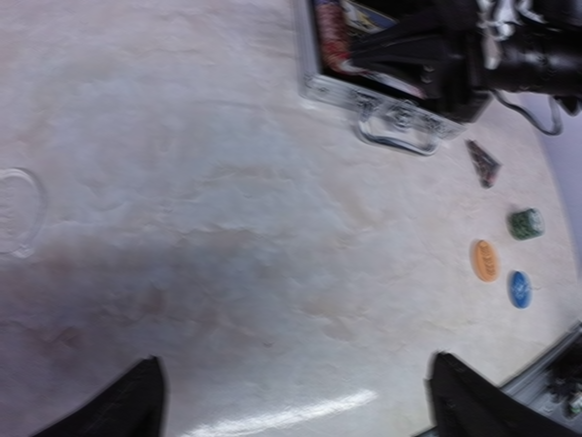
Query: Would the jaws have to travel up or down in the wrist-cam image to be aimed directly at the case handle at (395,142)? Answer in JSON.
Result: {"result": "up"}
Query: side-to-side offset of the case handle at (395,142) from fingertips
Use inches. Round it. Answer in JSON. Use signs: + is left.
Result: {"left_in": -4}
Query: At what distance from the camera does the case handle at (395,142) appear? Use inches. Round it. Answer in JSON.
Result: {"result_in": 12}
